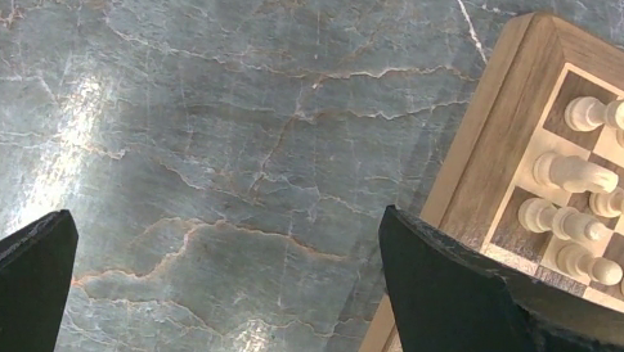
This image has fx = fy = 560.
which one closer to camera, the spot at (x=463, y=312) or the spot at (x=153, y=122)? Use a full sentence.
Between the spot at (x=153, y=122) and the spot at (x=463, y=312), the nearer to the camera turns out to be the spot at (x=463, y=312).
How far back from the lens is the spot at (x=414, y=75)? Use a full sentence.
The depth of the spot at (x=414, y=75) is 0.292 m.
depth of the spot at (x=202, y=330)
Use a full sentence.
From the viewpoint of this photo, the spot at (x=202, y=330) is 0.279 m away.
How far away does the spot at (x=197, y=88) sit from the point where this was shot? Use a full sentence.
Along the camera's viewing axis, the spot at (x=197, y=88) is 0.263 m out.
What's the range from the camera to the spot at (x=486, y=95)? Use a full sentence.
Measured from the camera, the spot at (x=486, y=95) is 0.290 m away.
Where along the depth axis is the spot at (x=337, y=287), counting from the camera? Use a full sentence.
The spot at (x=337, y=287) lies at roughly 0.295 m from the camera.
